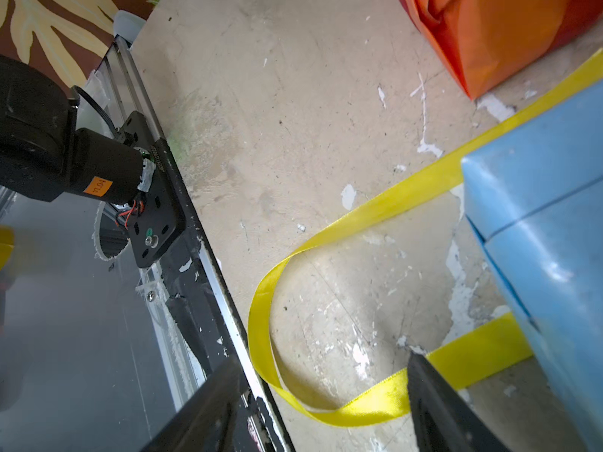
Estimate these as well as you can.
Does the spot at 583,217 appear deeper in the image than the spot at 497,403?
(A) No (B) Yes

(A) No

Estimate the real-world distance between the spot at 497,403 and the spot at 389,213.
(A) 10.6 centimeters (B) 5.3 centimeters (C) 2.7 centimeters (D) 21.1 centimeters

(A) 10.6 centimeters

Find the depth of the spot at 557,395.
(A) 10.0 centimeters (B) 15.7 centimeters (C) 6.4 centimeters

(A) 10.0 centimeters

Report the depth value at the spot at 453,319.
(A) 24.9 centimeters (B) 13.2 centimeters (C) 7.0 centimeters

(B) 13.2 centimeters

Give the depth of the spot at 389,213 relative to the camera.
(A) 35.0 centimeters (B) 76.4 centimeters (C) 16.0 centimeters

(C) 16.0 centimeters

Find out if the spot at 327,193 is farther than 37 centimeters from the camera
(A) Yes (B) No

(B) No

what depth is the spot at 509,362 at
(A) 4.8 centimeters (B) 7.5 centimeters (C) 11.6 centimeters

(C) 11.6 centimeters

